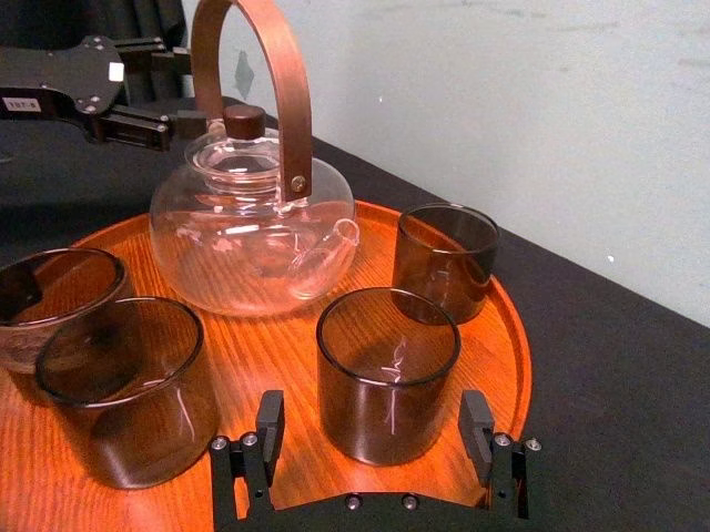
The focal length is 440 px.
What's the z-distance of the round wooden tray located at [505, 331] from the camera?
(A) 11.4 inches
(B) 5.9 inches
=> A
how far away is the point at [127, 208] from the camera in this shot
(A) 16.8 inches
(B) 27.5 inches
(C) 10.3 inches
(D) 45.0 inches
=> A
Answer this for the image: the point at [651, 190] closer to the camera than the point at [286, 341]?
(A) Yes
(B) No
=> B
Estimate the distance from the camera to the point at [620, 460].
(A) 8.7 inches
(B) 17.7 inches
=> A
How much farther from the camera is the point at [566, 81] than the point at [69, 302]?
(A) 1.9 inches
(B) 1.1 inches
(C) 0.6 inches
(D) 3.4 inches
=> D
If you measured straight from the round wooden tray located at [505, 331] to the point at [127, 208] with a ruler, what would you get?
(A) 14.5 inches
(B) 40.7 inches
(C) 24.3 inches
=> A
